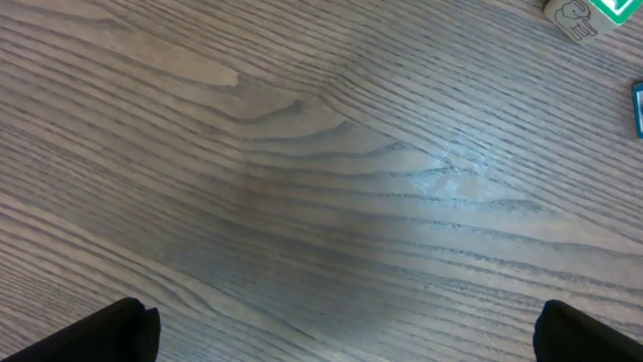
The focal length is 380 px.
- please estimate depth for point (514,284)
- Depth: 21.2cm.
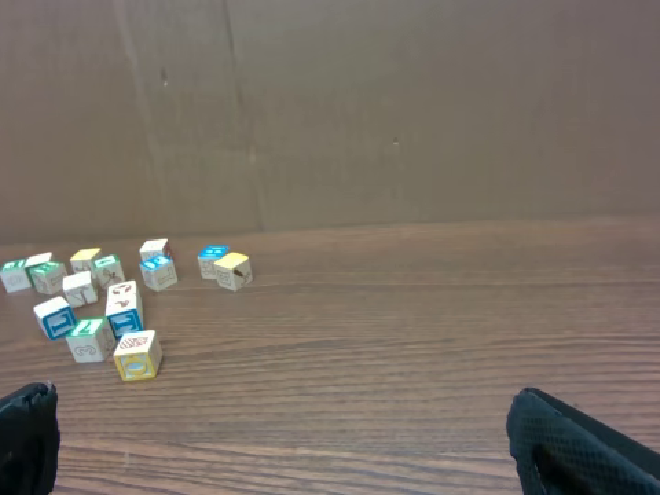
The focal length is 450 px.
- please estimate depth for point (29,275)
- Depth: 54.4cm.
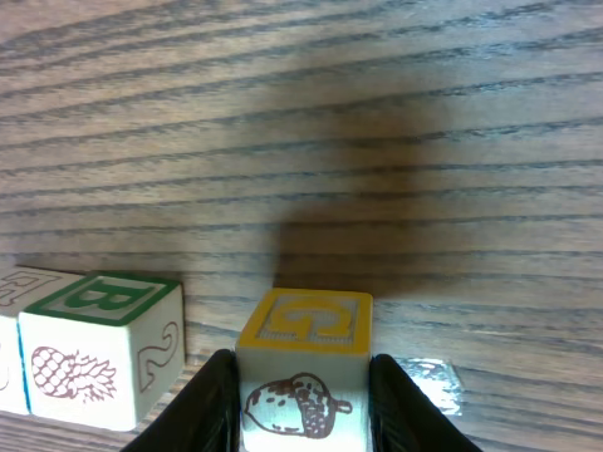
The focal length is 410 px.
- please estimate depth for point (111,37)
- Depth: 11.2cm.
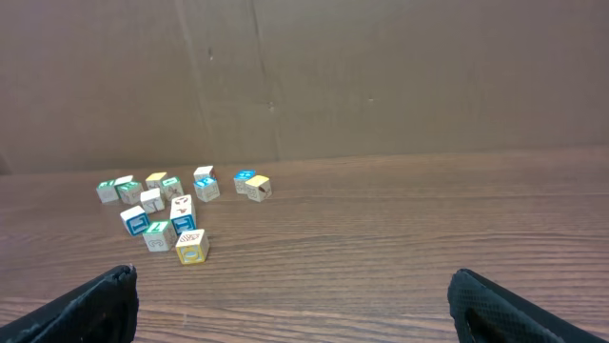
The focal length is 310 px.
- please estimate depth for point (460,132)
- Depth: 57.1cm.
